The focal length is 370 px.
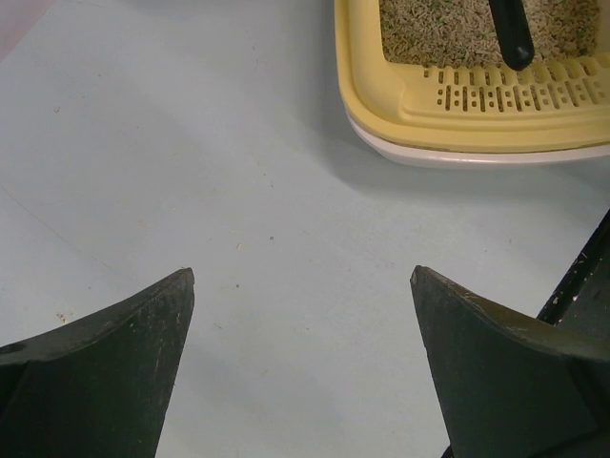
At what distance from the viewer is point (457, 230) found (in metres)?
0.356

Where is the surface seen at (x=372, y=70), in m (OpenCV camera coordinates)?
(0.050, -0.127, 0.291)

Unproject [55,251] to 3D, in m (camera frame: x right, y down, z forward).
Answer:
(-0.285, 0.022, 0.416)

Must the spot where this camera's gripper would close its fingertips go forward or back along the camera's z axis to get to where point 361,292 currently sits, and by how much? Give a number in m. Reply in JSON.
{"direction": "forward", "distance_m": 0.207}

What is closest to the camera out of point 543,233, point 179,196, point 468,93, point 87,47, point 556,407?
point 556,407

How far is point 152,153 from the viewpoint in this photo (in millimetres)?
423

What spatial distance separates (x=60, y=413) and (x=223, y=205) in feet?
1.100

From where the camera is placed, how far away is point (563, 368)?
0.204ft

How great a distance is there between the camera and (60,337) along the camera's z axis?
3.32 inches

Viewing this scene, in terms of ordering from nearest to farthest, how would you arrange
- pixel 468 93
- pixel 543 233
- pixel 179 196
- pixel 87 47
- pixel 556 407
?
1. pixel 556 407
2. pixel 468 93
3. pixel 543 233
4. pixel 179 196
5. pixel 87 47

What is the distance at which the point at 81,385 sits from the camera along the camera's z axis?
0.076 metres

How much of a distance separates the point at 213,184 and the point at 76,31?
0.298 m

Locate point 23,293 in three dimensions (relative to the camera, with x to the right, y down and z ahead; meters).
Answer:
(-0.318, 0.068, 0.412)

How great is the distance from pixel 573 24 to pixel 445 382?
0.431m

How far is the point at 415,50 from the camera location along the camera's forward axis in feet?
1.241

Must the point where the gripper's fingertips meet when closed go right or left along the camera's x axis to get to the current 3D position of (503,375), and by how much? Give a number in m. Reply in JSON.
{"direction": "right", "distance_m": 0.045}

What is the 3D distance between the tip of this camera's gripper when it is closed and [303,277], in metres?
0.220

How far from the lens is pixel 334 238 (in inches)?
14.64

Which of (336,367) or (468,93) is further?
(336,367)

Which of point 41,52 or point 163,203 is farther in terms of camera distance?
point 41,52

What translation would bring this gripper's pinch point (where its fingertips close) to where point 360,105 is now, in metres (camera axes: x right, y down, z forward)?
(0.044, -0.121, 0.153)

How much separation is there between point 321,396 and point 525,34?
32.8 centimetres

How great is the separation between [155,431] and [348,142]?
330 millimetres

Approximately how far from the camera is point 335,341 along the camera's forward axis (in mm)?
351

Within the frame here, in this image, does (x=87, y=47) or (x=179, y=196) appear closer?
(x=179, y=196)

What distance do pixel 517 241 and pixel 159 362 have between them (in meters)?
0.336

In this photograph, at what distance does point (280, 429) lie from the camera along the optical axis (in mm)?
341
